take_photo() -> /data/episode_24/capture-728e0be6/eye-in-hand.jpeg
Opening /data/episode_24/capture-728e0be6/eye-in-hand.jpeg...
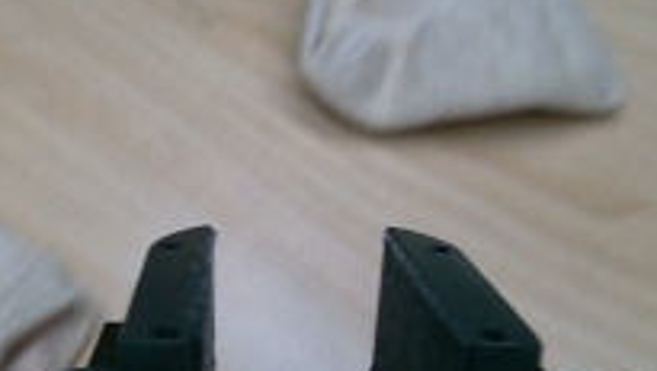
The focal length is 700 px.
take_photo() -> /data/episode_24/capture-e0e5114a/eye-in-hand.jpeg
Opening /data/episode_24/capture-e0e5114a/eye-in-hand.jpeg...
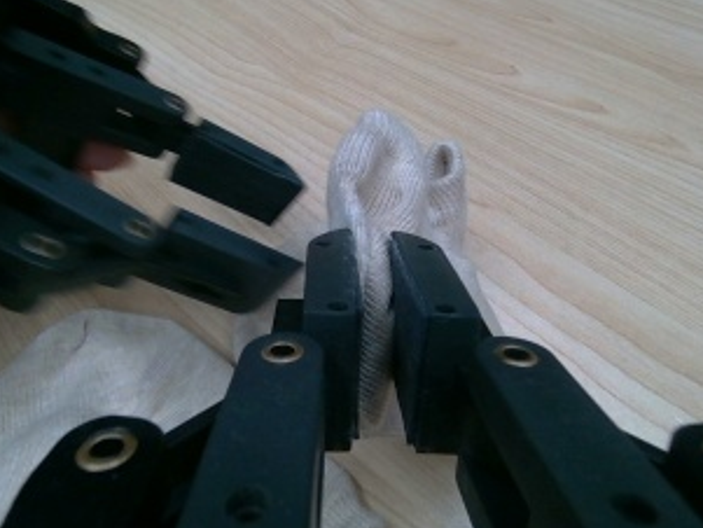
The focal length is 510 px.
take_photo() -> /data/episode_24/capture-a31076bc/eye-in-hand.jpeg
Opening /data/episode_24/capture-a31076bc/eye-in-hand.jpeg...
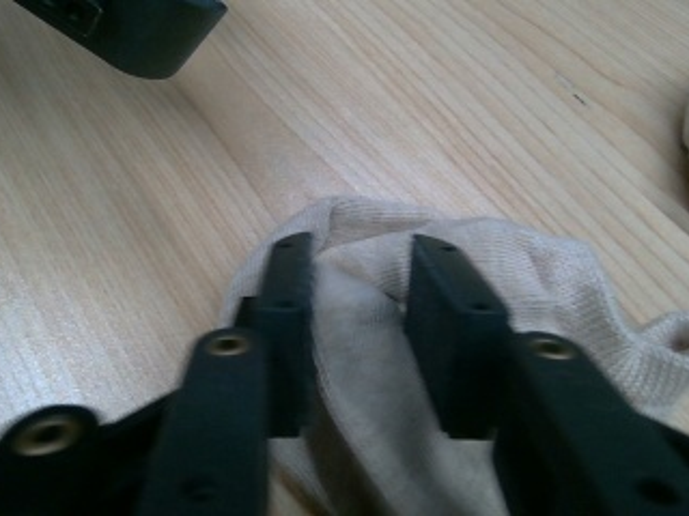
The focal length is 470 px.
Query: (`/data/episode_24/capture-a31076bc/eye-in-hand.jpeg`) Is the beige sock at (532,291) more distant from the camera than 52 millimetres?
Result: Yes
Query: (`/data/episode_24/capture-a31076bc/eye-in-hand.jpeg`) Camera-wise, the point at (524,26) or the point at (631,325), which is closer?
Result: The point at (631,325)
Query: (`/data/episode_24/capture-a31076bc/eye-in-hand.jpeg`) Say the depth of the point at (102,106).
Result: 136 millimetres
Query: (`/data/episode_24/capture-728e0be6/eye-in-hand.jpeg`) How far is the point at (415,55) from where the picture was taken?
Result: 198 millimetres
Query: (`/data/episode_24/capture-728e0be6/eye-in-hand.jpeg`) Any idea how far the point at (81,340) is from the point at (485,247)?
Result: 97 millimetres
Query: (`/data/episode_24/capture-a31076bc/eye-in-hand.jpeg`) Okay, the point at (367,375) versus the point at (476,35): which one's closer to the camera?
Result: The point at (367,375)
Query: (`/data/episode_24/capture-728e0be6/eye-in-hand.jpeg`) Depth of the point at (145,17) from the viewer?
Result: 222 millimetres
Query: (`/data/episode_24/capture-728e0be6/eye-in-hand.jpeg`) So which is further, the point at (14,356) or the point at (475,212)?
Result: The point at (475,212)
